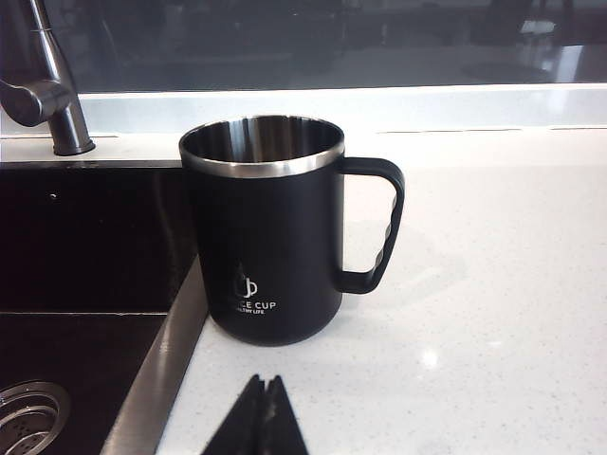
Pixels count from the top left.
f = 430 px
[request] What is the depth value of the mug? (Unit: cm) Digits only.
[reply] 18.5
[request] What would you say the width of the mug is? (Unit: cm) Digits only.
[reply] 10.5
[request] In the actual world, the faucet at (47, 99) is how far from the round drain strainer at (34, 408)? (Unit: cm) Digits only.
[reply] 33.3
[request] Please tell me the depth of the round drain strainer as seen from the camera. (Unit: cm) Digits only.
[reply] 45.5
